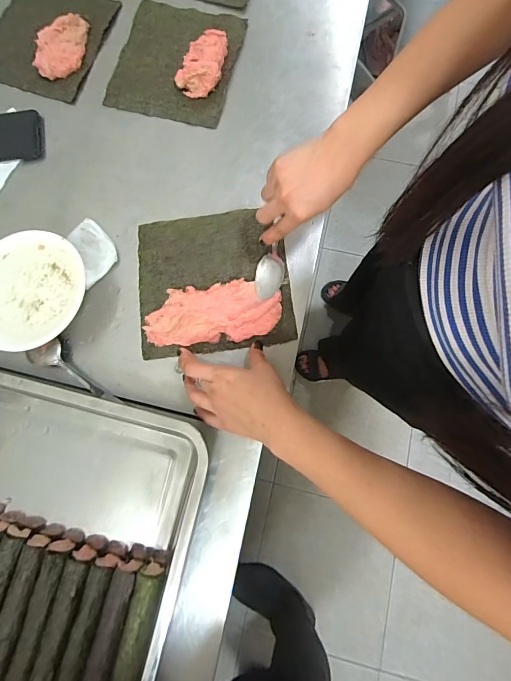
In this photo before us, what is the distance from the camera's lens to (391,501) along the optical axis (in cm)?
31.3

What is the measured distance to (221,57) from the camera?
46.9cm

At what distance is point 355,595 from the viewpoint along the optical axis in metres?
1.232

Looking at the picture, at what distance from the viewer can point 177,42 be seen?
49.3 centimetres

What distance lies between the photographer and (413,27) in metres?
0.917

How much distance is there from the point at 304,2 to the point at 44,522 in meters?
0.815

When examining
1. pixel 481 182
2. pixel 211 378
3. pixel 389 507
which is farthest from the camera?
pixel 211 378

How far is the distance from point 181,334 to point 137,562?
25.5cm

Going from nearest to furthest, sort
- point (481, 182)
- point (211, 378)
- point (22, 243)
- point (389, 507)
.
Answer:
point (481, 182) → point (389, 507) → point (211, 378) → point (22, 243)

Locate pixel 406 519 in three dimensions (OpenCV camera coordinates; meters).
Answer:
(0.115, 0.128, 0.304)

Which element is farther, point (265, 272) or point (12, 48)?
point (12, 48)

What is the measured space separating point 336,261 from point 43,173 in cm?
96.5

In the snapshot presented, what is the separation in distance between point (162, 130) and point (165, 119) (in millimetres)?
17

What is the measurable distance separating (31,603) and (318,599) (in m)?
0.984

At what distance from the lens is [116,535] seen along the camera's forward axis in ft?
1.620

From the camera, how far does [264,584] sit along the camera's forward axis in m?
1.160

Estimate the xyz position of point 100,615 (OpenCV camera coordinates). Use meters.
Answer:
(-0.155, 0.265, 0.435)

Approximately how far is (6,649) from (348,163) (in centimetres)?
59.2

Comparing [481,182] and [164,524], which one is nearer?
[481,182]

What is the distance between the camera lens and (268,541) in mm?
1225

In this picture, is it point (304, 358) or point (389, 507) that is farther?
point (304, 358)

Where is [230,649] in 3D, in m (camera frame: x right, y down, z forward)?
(-0.063, 0.794, 1.162)

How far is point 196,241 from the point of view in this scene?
47.6cm
